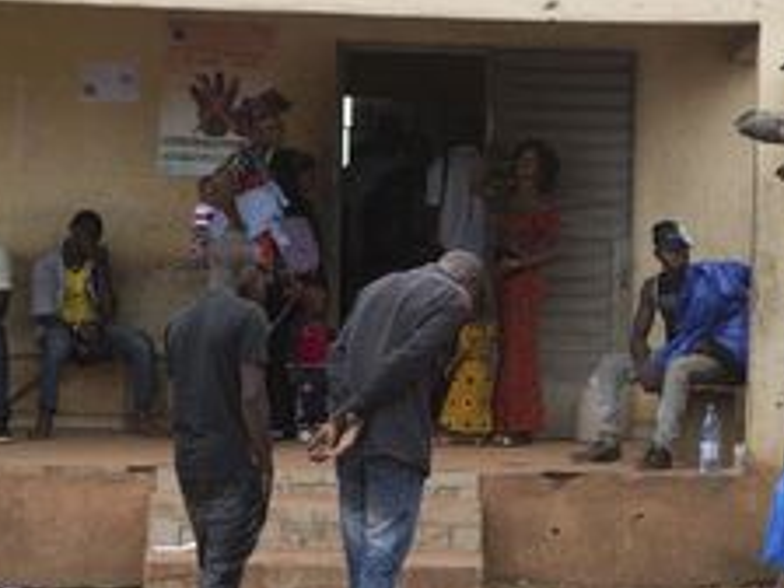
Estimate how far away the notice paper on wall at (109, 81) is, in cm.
1178.1
